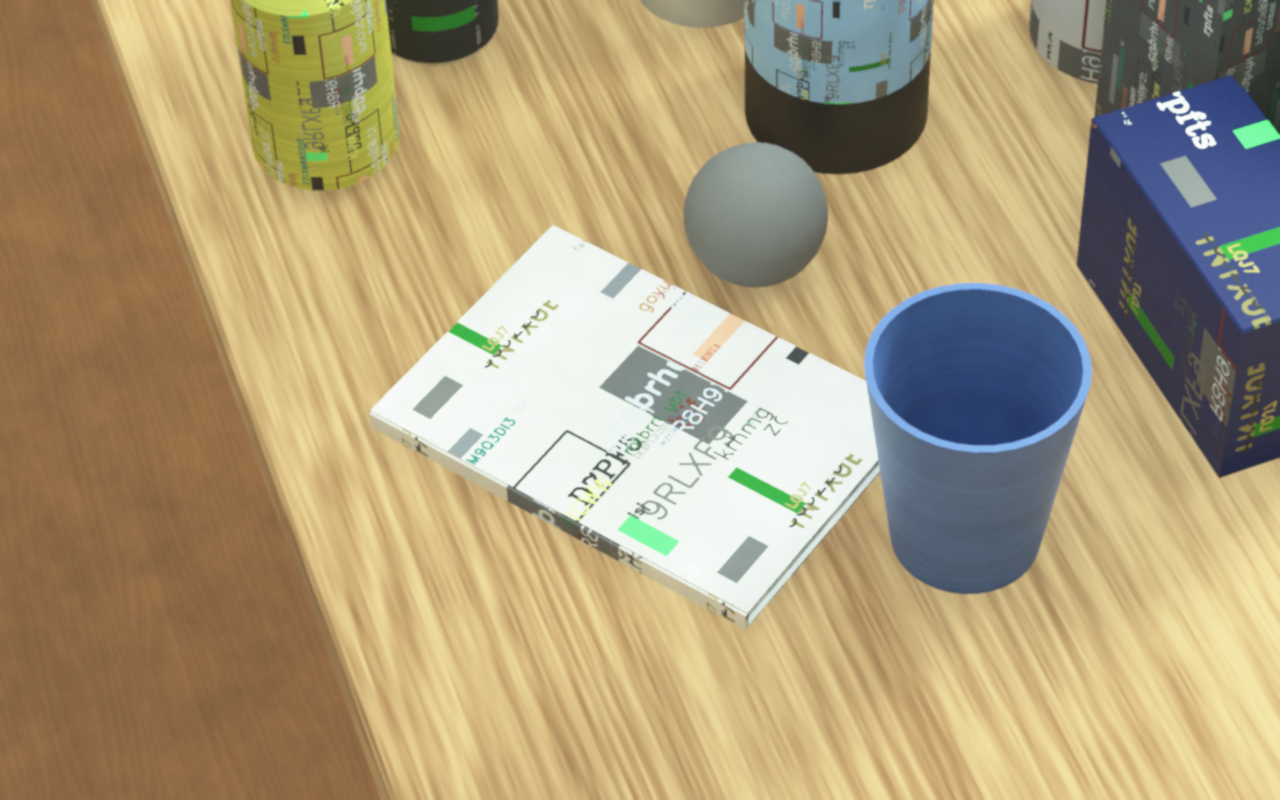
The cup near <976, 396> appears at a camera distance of 4 ft.
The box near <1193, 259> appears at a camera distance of 4 ft.
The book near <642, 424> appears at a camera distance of 4 ft.
